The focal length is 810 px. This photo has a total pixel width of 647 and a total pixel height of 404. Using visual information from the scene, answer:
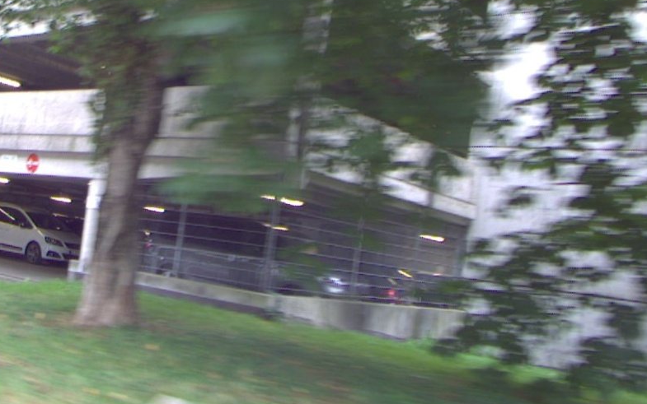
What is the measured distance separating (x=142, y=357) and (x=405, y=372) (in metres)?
3.15

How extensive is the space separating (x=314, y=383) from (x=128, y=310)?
233 centimetres

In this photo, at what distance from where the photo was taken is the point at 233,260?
43.6 feet

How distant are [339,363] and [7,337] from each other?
3654 millimetres

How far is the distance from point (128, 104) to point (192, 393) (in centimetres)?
363

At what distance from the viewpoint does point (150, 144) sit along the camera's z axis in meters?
8.99

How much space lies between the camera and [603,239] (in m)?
9.09

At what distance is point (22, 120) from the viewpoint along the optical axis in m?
16.1

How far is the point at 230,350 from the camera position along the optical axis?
29.3ft

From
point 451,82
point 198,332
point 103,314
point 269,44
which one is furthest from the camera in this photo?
point 198,332

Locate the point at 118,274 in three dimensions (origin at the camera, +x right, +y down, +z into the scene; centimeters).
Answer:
(-229, 78, 890)

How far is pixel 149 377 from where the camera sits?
7.48 meters

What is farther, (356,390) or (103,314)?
(103,314)

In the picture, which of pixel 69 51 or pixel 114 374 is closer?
pixel 114 374

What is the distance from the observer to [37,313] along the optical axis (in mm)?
9620

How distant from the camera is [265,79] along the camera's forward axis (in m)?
3.79

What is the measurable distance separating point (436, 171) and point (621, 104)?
4.89m

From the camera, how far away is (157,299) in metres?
12.6

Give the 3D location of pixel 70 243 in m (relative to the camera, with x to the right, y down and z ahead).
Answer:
(-7.57, 1.17, 23.62)

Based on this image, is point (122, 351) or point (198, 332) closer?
point (122, 351)

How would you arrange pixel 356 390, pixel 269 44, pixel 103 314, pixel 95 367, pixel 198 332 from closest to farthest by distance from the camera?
1. pixel 269 44
2. pixel 95 367
3. pixel 356 390
4. pixel 103 314
5. pixel 198 332

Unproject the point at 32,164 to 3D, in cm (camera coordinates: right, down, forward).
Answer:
(-588, -76, 1587)

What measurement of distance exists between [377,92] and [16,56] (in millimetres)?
14893
